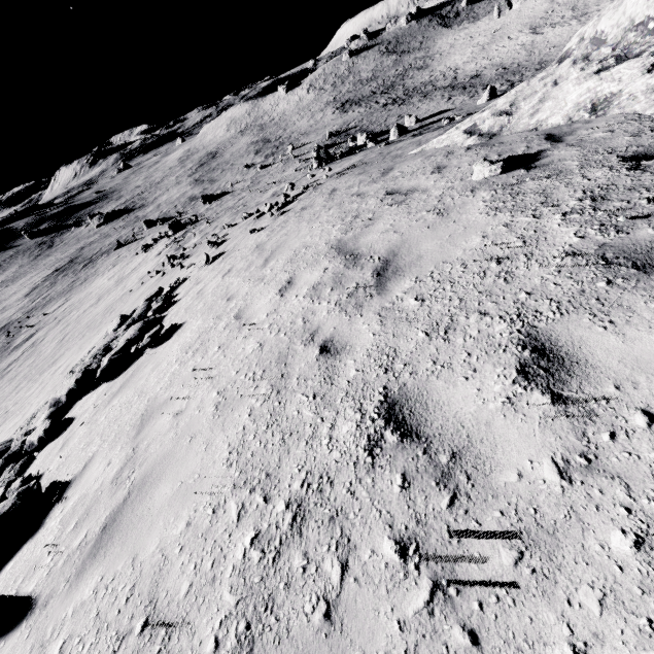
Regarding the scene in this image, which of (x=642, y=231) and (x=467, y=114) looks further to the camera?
(x=467, y=114)

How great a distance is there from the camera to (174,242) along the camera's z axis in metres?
28.8

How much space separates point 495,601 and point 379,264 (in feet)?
12.3

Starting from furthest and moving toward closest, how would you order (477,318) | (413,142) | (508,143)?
(413,142), (508,143), (477,318)

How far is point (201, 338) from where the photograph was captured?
6216mm

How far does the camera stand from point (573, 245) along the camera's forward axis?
2971 mm

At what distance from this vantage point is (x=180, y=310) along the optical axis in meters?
9.12

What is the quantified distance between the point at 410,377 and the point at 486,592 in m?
1.46

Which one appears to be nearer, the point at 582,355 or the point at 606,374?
the point at 606,374

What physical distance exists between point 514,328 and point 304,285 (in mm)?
3354

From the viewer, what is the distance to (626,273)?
2463 millimetres

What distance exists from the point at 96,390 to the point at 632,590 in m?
9.59

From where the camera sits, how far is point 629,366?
1.96 meters

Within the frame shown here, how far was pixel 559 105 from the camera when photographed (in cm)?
611

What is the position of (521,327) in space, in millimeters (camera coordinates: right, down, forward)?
(1519, -1, 2567)

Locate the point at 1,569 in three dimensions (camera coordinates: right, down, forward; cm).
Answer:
(-398, 296, 404)

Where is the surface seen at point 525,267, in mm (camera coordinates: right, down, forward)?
(1852, -558, 3063)

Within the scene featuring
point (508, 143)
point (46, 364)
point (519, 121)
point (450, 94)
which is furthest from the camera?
point (450, 94)

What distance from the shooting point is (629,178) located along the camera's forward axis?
11.3 ft

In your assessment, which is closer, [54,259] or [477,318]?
[477,318]

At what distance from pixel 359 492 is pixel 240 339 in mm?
3351

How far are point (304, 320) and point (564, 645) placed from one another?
3608 millimetres

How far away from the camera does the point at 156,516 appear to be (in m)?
3.00
